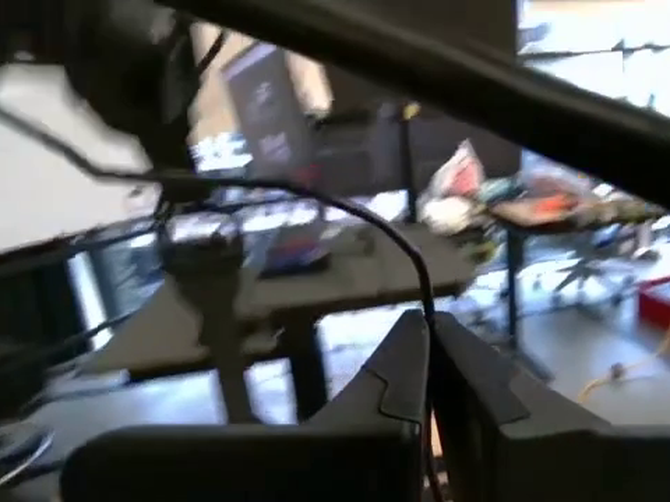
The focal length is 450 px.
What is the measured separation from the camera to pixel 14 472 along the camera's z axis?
1879 mm

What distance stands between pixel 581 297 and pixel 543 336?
64.9 centimetres

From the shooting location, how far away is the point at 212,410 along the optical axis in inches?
92.19

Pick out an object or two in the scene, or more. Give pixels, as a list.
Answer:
- slack curve (337, 202)
- wire (426, 286)

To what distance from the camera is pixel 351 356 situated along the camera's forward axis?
2.716 metres

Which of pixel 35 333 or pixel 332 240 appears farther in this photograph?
pixel 35 333

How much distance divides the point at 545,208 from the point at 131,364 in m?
1.854

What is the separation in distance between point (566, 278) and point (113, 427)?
2.930m

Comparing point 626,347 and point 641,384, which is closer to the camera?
point 641,384

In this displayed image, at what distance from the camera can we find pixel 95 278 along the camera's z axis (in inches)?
119.22

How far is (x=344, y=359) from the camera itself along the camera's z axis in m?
2.689

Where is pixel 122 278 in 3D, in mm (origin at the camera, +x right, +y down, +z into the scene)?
(-1404, 181, 3162)

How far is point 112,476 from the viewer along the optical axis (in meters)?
0.037

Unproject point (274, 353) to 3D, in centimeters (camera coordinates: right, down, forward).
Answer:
(-11.5, 20.0, 89.6)

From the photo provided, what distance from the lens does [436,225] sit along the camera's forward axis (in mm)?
2874

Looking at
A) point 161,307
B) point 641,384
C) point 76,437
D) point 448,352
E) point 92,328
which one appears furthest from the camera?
point 92,328

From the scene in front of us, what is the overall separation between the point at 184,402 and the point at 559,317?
2299mm

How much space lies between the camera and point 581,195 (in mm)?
2022
